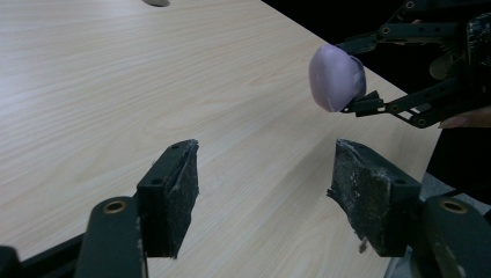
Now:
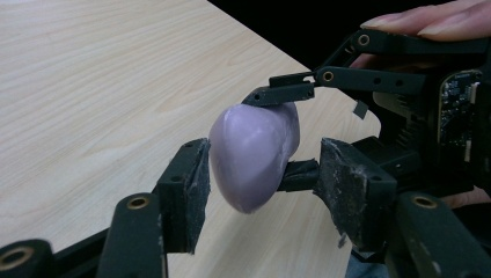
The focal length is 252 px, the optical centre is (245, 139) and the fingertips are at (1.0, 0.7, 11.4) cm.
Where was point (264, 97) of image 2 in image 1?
[343, 47]
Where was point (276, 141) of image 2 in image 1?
[352, 72]
